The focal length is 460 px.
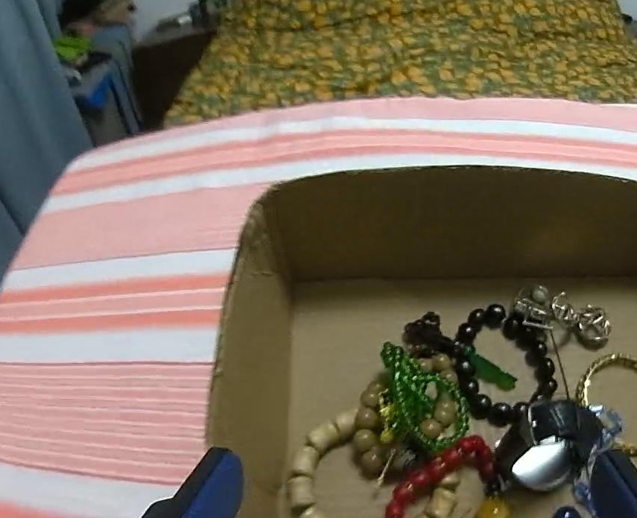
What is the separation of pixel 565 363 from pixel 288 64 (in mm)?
1346

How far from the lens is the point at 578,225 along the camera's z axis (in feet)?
0.867

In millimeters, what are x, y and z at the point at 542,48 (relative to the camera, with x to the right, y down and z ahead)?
(757, -803, 1413)

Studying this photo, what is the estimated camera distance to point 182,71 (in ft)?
6.438

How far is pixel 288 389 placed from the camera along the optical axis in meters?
0.266

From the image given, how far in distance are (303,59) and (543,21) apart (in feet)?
3.159

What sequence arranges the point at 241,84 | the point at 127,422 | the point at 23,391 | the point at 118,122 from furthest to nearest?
1. the point at 118,122
2. the point at 241,84
3. the point at 23,391
4. the point at 127,422

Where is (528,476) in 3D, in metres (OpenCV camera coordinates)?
(0.106, 0.112, 0.201)

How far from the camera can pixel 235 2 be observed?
1.713 m

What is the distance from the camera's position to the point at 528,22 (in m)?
1.508

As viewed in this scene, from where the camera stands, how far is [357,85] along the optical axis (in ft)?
3.951

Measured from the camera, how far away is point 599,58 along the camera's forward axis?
1355 mm

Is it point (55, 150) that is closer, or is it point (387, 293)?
point (387, 293)

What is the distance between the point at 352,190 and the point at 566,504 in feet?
0.697

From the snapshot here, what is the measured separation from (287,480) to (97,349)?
183 mm

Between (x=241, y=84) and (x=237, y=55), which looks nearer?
(x=241, y=84)

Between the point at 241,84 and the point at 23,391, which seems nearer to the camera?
the point at 23,391

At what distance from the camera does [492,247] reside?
285mm

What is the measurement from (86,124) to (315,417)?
1891 mm

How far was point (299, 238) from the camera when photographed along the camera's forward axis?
0.288m

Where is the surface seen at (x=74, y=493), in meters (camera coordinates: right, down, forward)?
(-0.165, 0.137, 0.236)

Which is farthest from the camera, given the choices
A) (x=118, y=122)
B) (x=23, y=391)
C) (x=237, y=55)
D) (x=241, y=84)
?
(x=118, y=122)

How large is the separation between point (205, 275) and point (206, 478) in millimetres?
262
